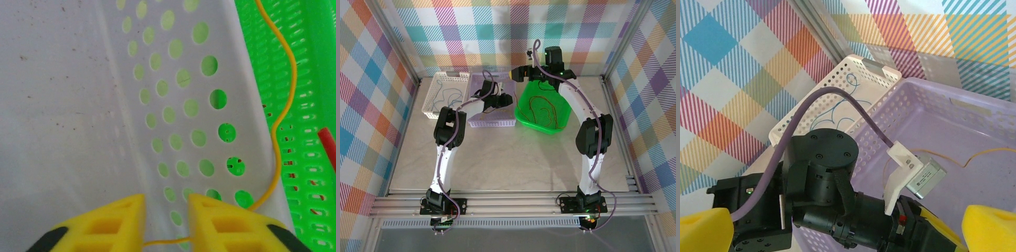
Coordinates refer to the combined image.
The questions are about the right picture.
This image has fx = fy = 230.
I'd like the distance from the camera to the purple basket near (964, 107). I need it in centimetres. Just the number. 36.4
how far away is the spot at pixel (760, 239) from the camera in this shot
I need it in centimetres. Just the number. 21.7
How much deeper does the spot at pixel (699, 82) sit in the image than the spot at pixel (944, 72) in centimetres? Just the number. 12.4
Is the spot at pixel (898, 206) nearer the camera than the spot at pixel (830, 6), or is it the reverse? spot at pixel (898, 206)
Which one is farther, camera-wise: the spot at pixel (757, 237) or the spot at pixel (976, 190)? spot at pixel (976, 190)
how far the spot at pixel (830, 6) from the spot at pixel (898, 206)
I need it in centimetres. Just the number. 51.6
